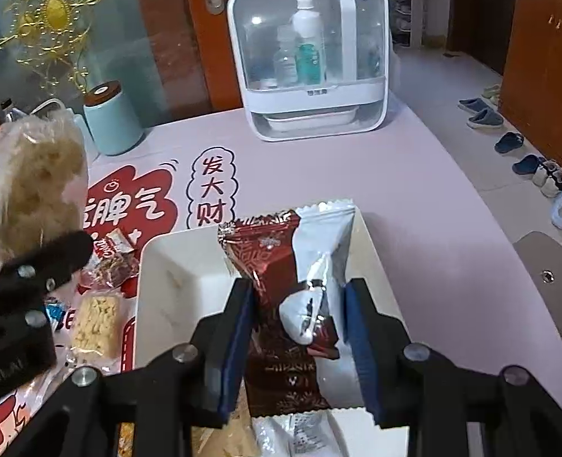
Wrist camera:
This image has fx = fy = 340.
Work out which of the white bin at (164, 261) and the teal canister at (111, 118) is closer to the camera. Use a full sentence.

From the camera's viewpoint, the closer of the white bin at (164, 261) and the teal canister at (111, 118) is the white bin.

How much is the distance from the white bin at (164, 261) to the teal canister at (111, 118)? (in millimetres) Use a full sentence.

distance from the white bin at (164, 261) to the teal canister at (111, 118) is roughly 388 mm

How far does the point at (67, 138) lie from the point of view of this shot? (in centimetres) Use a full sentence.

Along the camera's viewing axis, the point at (67, 138) is 13.3 cm out.

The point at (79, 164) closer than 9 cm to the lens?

No

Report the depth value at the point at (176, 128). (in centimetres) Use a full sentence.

Relative to the camera, the point at (176, 128) sits at a depth of 69.2 cm.

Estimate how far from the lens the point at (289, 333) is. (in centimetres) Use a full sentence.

From the lens, the point at (289, 333) is about 11.6 cm away.

